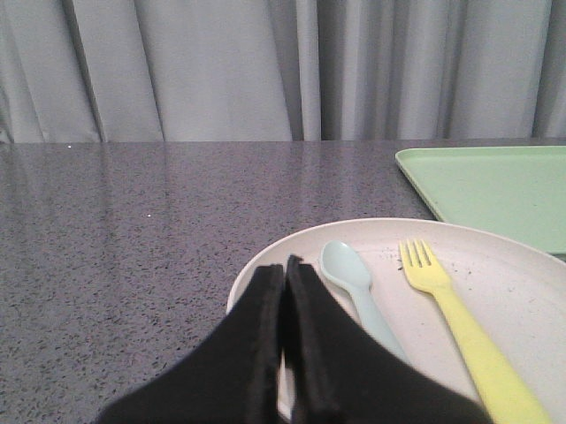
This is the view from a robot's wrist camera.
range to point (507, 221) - 375 millimeters
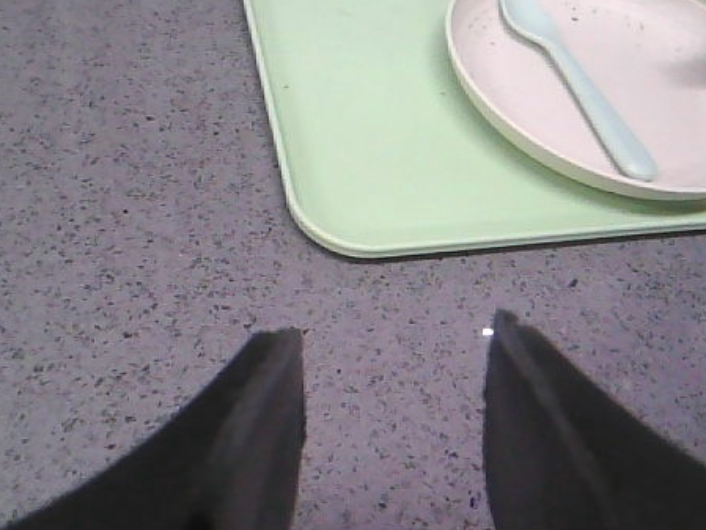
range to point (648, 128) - 420 millimeters
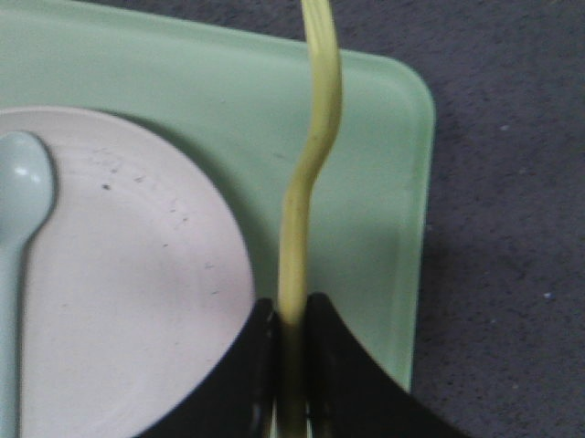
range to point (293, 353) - 98 millimeters
